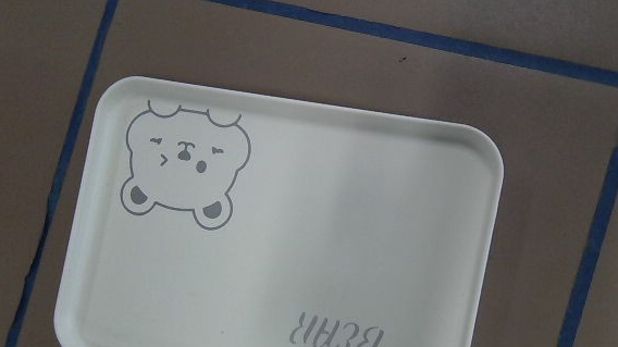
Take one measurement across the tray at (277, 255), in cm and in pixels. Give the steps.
Physical span ≈ 30.8 cm
Edges: (75, 214), (478, 295)
Apparent span = √((478 − 75)² + (295 − 214)²) = 411 px
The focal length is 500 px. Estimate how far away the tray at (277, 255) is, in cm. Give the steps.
Depth = focal length × physical span / apparent span = 500 × 30.8 / 411 = 37.5 cm
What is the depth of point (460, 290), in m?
0.346
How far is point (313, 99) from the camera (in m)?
0.373
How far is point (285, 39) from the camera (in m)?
0.379
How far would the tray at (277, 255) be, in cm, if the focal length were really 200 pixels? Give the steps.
Depth = focal length × physical span / apparent span = 200 × 30.8 / 411 = 15.0 cm
